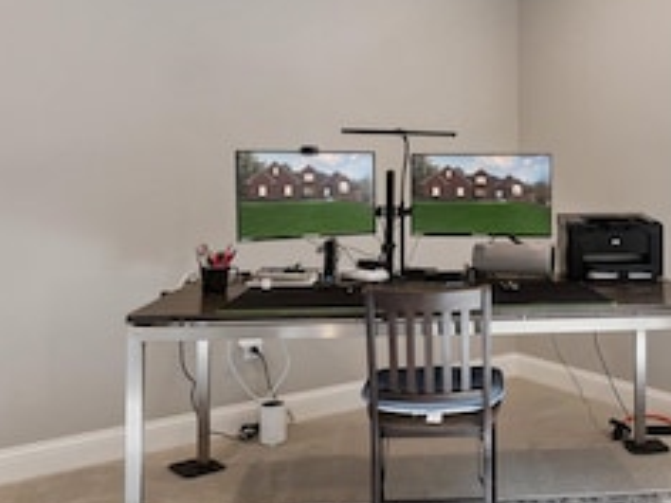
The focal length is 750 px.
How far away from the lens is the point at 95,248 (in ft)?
11.6

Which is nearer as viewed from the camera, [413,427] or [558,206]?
[413,427]

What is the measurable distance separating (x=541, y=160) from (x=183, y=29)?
173 cm

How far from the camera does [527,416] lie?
150 inches

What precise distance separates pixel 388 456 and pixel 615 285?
1.31 m

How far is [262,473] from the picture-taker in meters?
3.37

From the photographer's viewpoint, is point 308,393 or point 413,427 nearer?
point 413,427

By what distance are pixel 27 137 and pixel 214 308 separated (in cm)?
123

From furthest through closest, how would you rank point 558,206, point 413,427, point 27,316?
point 558,206 → point 27,316 → point 413,427

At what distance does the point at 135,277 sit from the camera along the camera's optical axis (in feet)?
11.8

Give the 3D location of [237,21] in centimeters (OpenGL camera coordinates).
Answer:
(-43, 111, -366)

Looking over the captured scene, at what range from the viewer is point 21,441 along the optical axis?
11.5ft

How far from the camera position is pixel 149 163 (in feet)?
11.7

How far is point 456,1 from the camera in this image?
4165 mm

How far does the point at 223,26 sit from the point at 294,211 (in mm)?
1090

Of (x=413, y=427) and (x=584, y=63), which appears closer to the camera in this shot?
(x=413, y=427)

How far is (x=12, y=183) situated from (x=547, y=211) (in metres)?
2.15

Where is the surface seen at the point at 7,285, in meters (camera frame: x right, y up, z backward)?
(-1.23, -0.11, -3.40)

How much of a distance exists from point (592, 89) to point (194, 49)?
2.05 metres

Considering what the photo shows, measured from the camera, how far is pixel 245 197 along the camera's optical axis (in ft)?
10.1

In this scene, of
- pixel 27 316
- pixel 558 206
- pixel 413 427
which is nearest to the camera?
pixel 413 427

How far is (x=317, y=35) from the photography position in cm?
384

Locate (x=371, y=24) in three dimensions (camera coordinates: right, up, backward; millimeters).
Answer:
(212, 1223, -3959)
